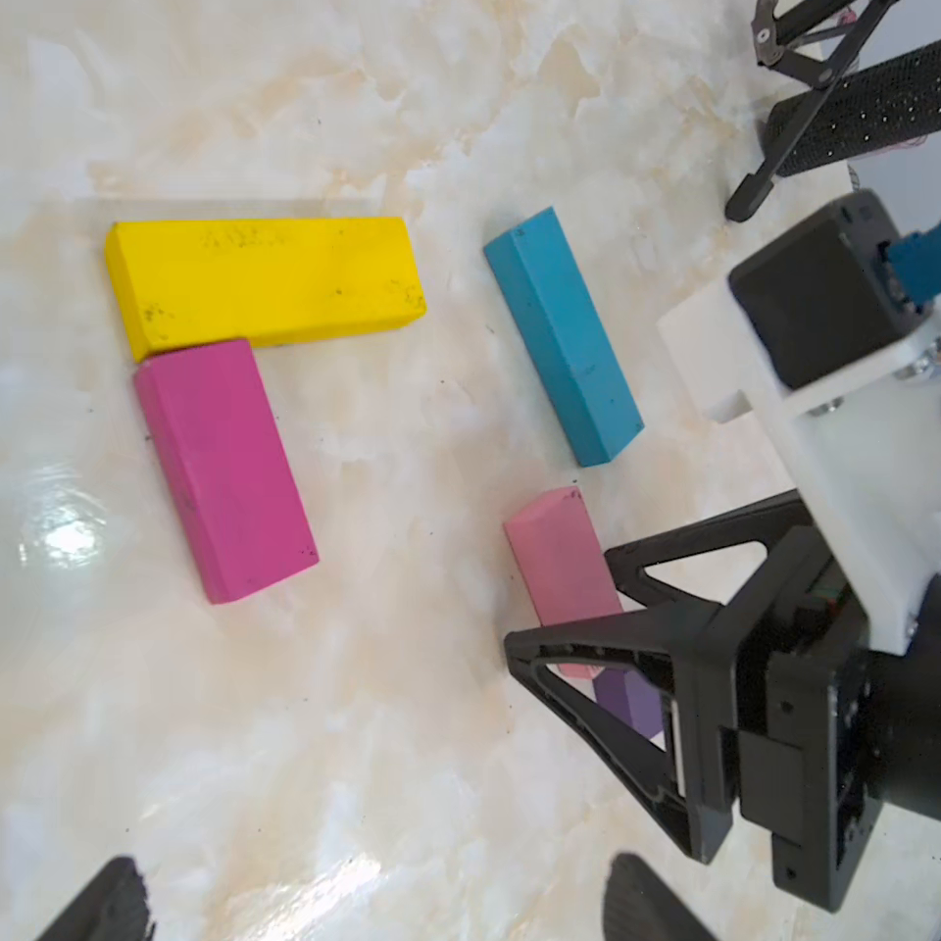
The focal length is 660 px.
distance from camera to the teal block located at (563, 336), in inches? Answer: The teal block located at (563, 336) sits about 10 in away.
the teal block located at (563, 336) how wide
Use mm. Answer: I'd say 31 mm.
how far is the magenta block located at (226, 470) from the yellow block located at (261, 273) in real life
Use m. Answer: I'd say 0.05 m.
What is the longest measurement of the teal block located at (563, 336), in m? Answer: I'd guess 0.09 m.
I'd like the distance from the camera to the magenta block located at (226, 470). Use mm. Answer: Its depth is about 166 mm.
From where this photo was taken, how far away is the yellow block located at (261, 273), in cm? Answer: It's about 18 cm away.
